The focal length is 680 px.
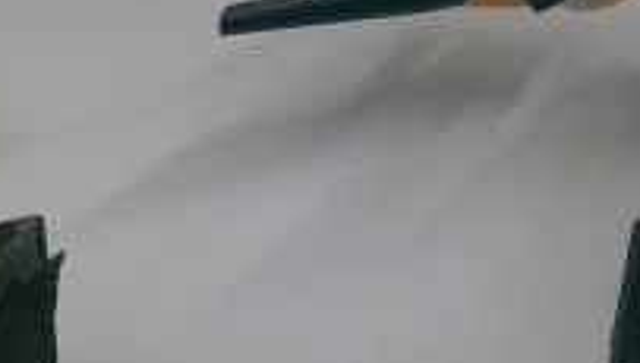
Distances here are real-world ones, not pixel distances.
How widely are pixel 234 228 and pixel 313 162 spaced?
0.06 metres

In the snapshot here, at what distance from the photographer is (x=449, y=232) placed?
0.874 feet

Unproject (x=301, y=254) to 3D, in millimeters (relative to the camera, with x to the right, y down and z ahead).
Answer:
(-7, 26, 242)

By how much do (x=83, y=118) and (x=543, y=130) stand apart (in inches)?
8.61

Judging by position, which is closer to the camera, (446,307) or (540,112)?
(446,307)

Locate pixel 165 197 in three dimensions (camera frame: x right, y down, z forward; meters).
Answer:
(-0.059, 0.006, 0.256)

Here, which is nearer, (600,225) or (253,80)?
(600,225)

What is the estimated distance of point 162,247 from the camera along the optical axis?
234 millimetres

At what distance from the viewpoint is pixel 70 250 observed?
22.5 centimetres

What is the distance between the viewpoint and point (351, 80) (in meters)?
0.36

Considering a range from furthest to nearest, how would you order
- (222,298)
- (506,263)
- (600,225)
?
(600,225), (506,263), (222,298)

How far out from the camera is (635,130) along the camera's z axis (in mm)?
359

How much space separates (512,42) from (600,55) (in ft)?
0.18

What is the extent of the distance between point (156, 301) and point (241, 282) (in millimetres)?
29

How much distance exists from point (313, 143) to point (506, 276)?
0.332 ft

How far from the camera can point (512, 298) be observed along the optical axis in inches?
9.49

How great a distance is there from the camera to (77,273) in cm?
21.7

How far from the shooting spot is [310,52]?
379mm

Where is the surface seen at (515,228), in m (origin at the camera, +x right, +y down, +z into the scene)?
(0.076, 0.019, 0.275)

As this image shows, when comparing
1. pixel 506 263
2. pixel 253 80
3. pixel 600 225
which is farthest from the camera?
pixel 253 80

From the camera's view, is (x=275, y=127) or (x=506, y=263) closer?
(x=506, y=263)

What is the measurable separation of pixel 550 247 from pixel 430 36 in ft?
0.62

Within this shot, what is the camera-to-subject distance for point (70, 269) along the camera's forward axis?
218 millimetres
